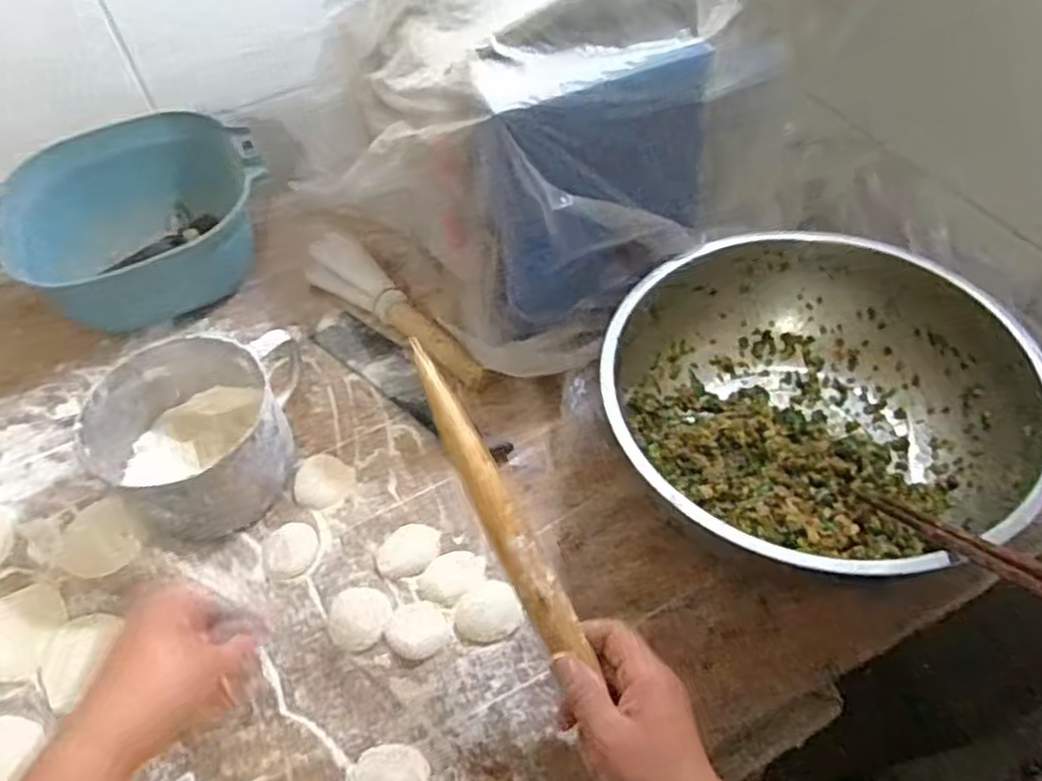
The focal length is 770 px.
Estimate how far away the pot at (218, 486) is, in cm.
62.0
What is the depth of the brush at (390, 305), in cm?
73.6
